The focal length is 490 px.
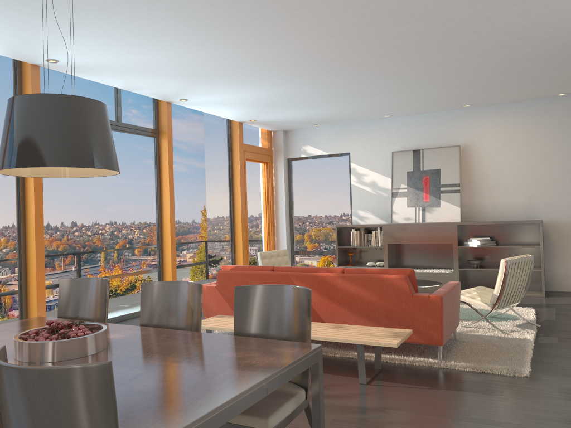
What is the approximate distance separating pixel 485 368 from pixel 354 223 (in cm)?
562

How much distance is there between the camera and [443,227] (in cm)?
819

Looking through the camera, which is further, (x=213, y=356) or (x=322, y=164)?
(x=322, y=164)

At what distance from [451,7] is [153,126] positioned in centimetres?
468

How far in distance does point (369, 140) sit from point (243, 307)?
7.22m

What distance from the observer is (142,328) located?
9.63 feet

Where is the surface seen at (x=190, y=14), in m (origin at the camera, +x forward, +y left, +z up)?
(4.34, 0.83, 1.71)

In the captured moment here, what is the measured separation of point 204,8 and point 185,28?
48 cm

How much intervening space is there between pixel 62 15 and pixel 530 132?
7164 mm

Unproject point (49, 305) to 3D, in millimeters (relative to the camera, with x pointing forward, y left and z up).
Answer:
(5818, 2772, -1130)

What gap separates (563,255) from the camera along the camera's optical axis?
26.2 ft

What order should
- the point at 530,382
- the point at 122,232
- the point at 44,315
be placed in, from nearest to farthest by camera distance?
1. the point at 530,382
2. the point at 44,315
3. the point at 122,232

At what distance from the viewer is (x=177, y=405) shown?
1692 millimetres

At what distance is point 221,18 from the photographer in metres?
4.43

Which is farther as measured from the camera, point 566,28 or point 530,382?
point 566,28

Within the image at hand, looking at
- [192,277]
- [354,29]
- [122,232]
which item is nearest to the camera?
[354,29]

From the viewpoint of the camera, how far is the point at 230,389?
1.83 m

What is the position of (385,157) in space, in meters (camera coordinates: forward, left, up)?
(9.36, -1.88, 0.99)

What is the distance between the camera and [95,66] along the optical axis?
5678mm

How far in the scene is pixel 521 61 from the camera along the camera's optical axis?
6022 mm

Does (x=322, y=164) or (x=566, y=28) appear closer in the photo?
(x=566, y=28)

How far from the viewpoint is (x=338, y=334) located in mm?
4115

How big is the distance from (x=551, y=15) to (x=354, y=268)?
300 cm
